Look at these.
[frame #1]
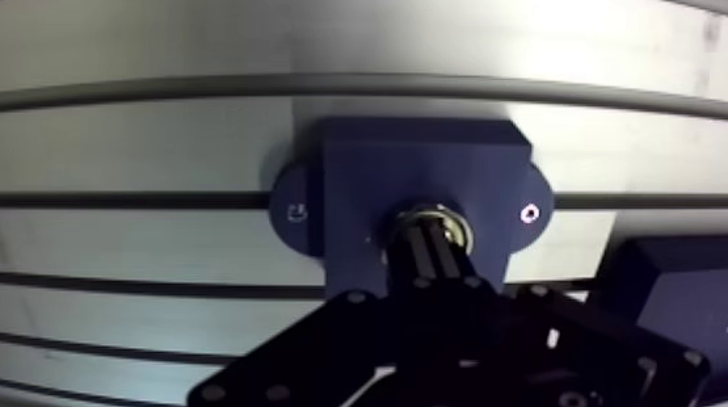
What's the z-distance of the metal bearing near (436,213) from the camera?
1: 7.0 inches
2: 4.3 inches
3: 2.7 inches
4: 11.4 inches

1

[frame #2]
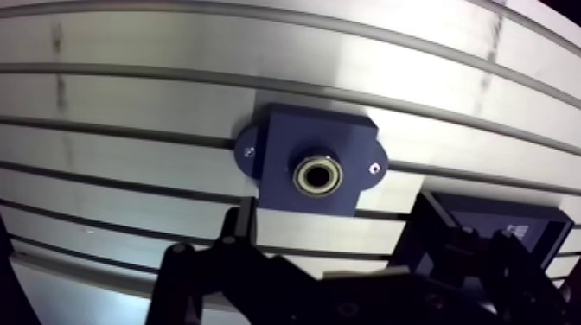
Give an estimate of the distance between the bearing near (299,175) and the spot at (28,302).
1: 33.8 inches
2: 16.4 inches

2

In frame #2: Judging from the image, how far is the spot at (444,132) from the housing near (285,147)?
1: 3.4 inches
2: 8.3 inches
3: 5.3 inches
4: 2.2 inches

3

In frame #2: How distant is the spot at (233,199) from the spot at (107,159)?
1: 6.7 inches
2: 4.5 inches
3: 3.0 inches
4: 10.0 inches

2

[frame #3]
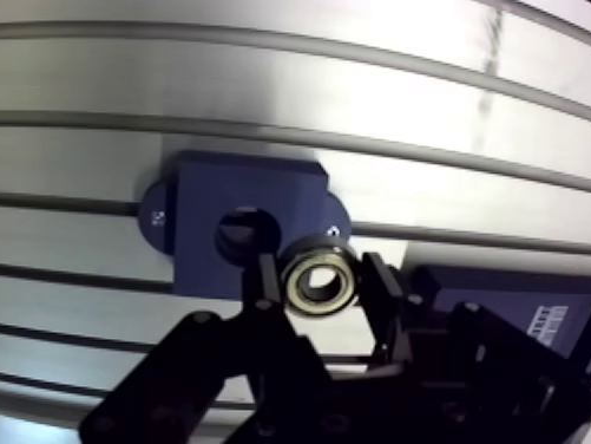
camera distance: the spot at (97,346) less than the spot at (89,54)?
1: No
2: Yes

1

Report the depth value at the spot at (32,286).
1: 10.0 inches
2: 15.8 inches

1

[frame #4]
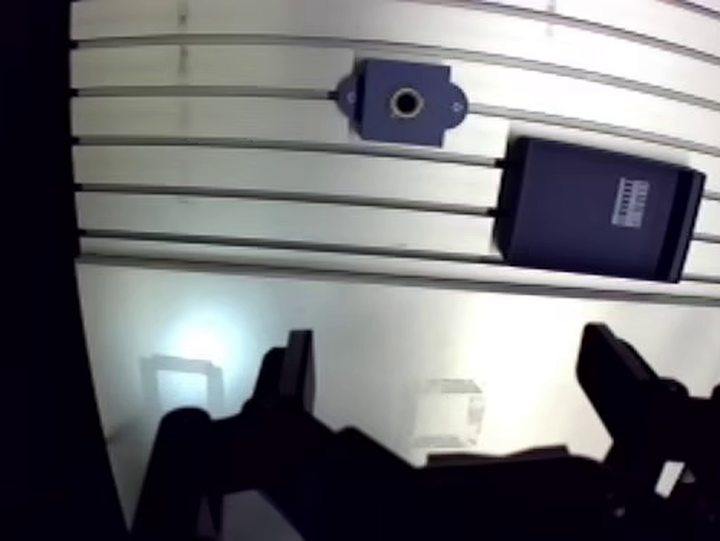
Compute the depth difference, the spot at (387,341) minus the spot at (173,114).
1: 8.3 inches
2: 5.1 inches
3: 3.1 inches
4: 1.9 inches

3

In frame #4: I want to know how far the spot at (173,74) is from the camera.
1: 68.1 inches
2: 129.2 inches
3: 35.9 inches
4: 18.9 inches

4

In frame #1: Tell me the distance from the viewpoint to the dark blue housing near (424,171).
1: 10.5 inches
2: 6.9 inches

2

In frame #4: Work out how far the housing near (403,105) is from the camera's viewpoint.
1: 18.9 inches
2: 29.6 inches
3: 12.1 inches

1

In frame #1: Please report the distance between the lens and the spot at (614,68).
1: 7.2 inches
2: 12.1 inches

1

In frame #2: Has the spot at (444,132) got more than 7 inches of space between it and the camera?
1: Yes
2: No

1

